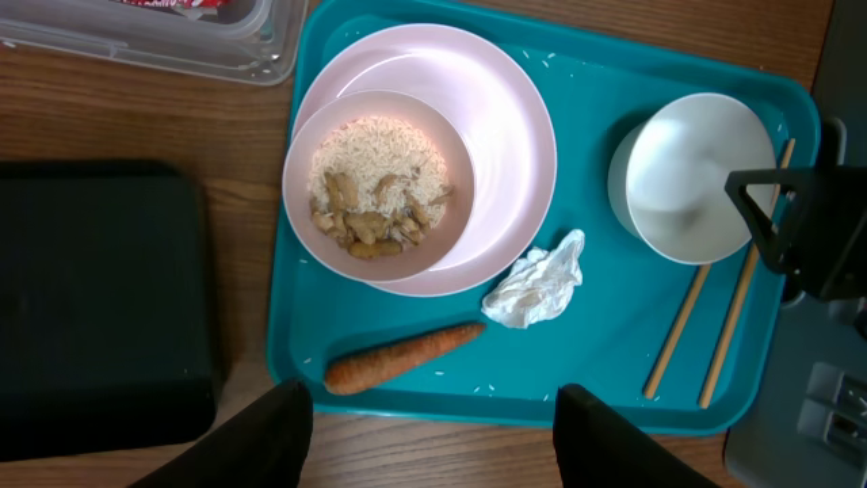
<question>If every pixel's x is replaced by image width minus x, does the carrot then sit to the left or right of the white tissue?</question>
<answer>right</answer>
<question>For the carrot to have a larger x coordinate than the white tissue, which way must the x-axis increase across the image: left or right?</question>
<answer>left</answer>
